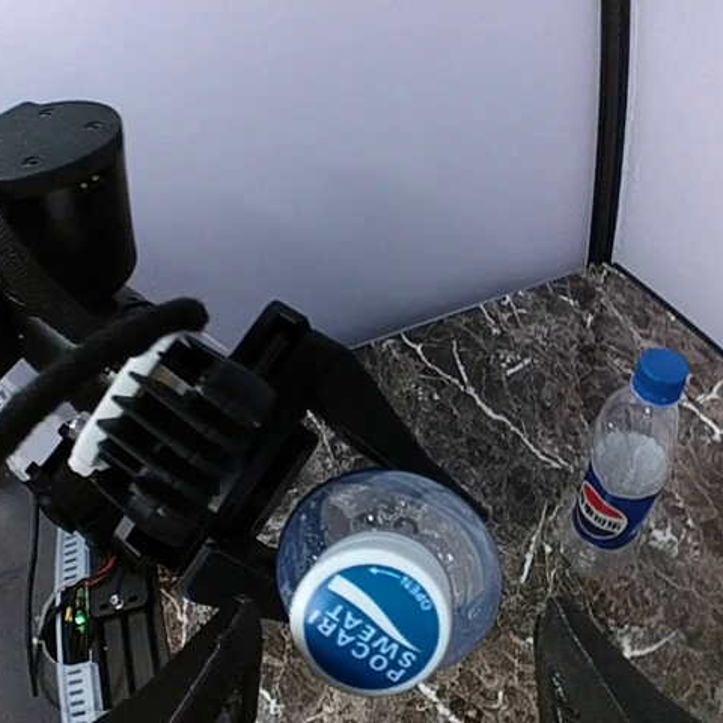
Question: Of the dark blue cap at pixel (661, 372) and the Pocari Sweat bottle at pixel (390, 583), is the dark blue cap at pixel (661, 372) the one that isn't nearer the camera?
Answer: yes

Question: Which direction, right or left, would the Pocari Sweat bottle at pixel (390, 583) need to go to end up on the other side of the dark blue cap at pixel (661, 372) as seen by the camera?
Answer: right

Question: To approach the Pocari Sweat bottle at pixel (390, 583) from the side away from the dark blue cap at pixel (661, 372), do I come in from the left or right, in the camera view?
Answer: left

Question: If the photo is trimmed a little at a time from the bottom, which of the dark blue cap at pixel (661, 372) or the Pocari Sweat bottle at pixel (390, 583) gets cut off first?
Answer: the Pocari Sweat bottle

